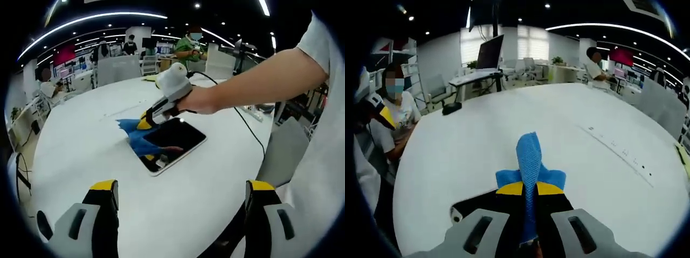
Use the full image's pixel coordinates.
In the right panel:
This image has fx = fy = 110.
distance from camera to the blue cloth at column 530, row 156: 12.6 centimetres.
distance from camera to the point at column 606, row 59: 218.8 centimetres.
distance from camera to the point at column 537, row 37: 368.6 centimetres.
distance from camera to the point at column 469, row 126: 31.8 centimetres.
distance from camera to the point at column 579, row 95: 54.4 centimetres.
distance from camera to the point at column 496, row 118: 35.3 centimetres.
